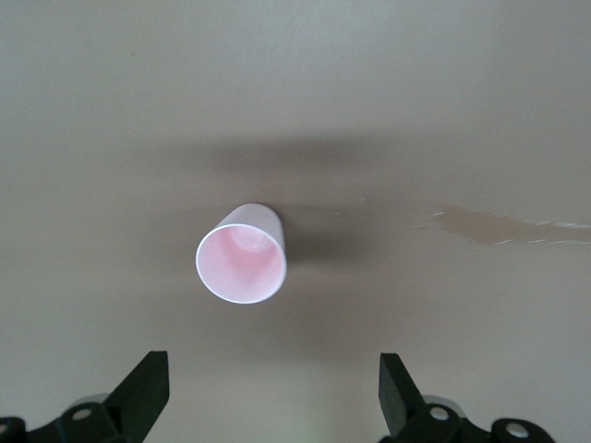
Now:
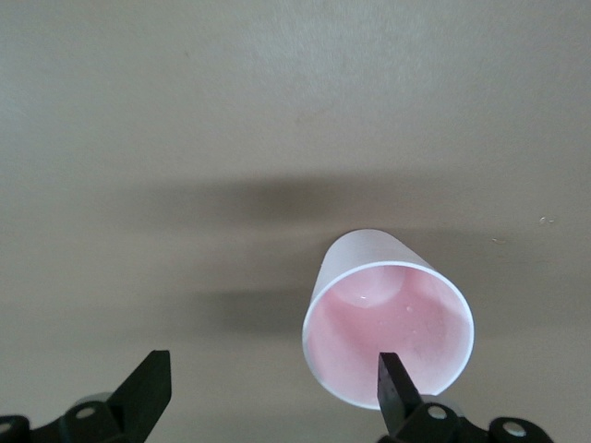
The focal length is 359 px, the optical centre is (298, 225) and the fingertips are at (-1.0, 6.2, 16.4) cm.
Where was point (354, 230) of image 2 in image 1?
[250, 202]
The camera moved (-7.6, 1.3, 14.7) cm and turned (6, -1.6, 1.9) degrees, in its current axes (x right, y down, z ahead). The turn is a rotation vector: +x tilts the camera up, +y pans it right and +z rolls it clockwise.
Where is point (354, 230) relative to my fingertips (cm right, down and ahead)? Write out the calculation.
In image 1: (250, 202)
Lens distortion: small
Without the rotation = (250, 202) rotated by (-6, 1.6, -1.9) degrees = (260, 241)
Parallax in x = 260 − 354 = -94 px
Pixels from centre = 260 − 298 = -38 px
Depth = (focal length × move right − pixels from centre × move ahead) ÷ parallax = (359 × (-7.6) − (-38) × 14.7) ÷ (-94) = (-2728.4 − (-558.6)) ÷ (-94) = -2169.8 ÷ (-94) = 23.1 cm
Right of the camera = (x − centre x) × depth ÷ focal length = (354 − 298) × 23.1 ÷ 359 = 3.6 cm
Down from the camera = (y − centre y) × depth ÷ focal length = (230 − 225) × 23.1 ÷ 359 = 0.3 cm
From the fingertips = (right, down, depth) − fingertips = (3.6, 0.3, 23.1) − (-1.0, 6.2, 16.4) = (4.6, -5.9, 6.7) cm
Between the fingers? no
